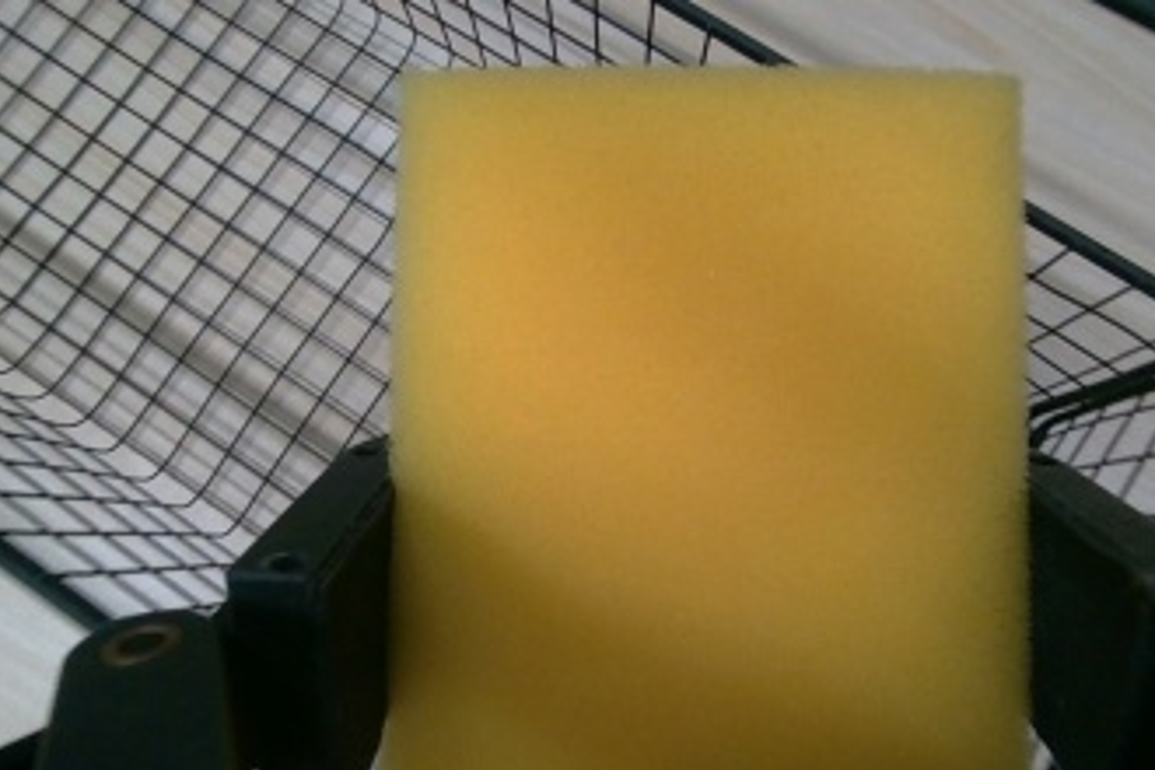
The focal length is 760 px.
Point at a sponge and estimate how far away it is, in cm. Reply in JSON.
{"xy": [712, 656], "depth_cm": 7.7}
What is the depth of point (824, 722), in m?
0.077
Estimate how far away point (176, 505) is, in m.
0.191
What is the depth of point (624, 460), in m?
0.077
